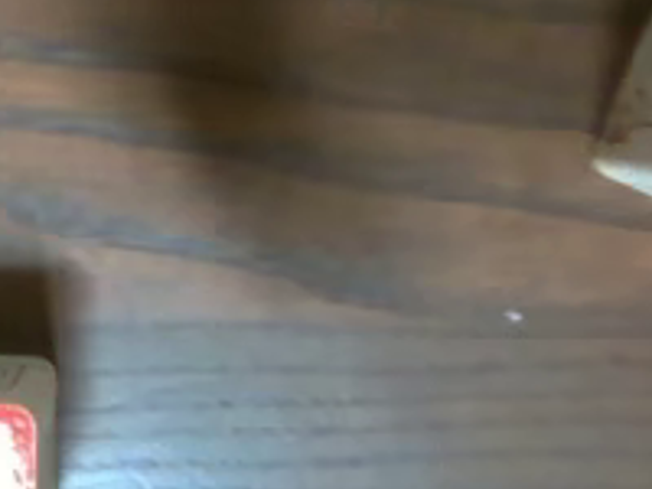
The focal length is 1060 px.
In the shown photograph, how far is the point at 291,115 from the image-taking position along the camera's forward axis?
18.0 centimetres

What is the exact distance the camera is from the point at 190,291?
0.18 m

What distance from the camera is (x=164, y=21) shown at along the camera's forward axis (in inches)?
6.90

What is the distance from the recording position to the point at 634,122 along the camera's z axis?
0.582 ft

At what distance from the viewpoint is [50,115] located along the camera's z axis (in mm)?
174

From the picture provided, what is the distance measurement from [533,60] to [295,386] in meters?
0.07

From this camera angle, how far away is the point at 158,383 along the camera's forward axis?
183mm

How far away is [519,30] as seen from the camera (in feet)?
0.60

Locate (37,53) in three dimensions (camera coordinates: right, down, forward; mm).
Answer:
(-48, -32, 173)

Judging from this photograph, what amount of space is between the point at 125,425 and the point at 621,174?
0.09 metres

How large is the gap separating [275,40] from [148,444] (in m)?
0.07

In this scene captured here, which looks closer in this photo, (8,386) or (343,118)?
(8,386)

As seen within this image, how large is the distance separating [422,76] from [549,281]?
0.139ft

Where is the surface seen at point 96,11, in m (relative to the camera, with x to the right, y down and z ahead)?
(-0.038, -0.038, 0.173)

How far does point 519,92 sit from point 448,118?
1.3cm

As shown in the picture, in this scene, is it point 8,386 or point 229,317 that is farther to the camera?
point 229,317

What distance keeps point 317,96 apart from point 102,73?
36 mm

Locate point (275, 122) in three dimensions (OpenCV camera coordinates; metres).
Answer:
(-0.009, -0.020, 0.180)

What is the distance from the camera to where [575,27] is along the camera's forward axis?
185mm

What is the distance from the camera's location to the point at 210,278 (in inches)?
7.15
